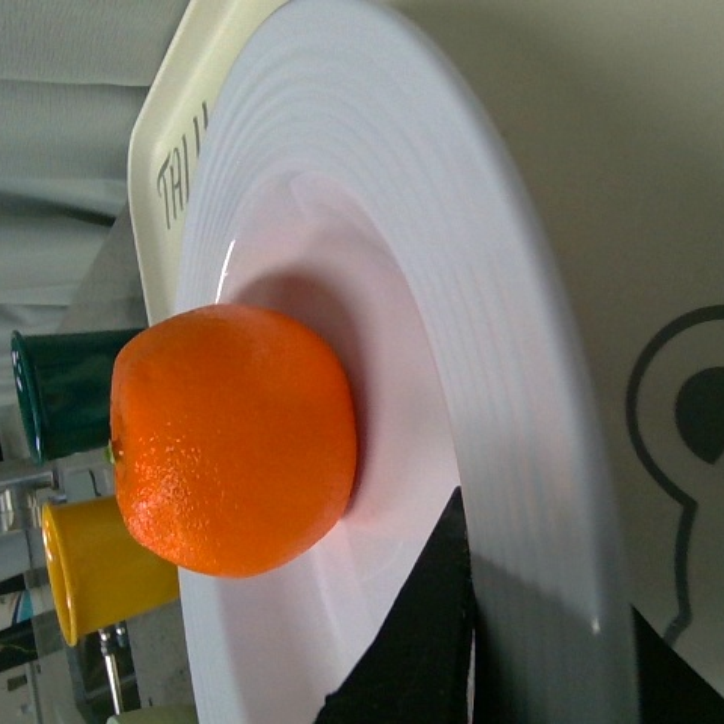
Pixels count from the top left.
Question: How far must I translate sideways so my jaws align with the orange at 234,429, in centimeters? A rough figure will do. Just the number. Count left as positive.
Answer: 5

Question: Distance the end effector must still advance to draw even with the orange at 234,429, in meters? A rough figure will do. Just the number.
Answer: 0.04

